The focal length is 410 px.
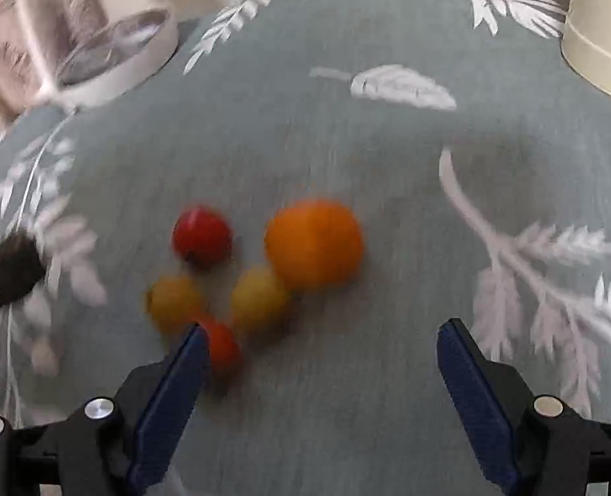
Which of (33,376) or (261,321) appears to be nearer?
(261,321)

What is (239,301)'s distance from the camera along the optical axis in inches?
6.14

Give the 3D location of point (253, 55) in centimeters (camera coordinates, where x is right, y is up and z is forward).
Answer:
(-4.5, 16.1, 31.2)

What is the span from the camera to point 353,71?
10.31 inches

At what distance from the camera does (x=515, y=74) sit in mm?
230

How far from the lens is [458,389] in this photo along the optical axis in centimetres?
9.6

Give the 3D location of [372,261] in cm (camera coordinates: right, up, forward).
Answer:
(2.9, -0.6, 17.3)

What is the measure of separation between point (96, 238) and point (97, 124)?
0.492ft

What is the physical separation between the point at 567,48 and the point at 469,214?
0.620 feet

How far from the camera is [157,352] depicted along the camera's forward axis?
0.171 meters

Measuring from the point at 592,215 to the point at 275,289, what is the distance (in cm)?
14.9

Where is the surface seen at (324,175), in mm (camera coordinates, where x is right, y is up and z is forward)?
(10, 38, 209)

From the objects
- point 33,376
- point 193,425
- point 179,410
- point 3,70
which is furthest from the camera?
point 3,70

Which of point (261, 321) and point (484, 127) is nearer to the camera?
point (261, 321)

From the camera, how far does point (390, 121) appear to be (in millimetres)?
221

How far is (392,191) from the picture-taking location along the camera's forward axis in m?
0.191

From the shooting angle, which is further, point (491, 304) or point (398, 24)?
point (398, 24)

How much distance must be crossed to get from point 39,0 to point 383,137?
341 millimetres

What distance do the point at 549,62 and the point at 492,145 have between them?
0.396ft

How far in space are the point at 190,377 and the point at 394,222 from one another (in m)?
0.117

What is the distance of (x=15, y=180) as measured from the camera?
0.295 metres

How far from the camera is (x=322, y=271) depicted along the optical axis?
6.11 inches

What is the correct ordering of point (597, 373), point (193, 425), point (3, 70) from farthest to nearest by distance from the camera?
point (3, 70) > point (193, 425) > point (597, 373)
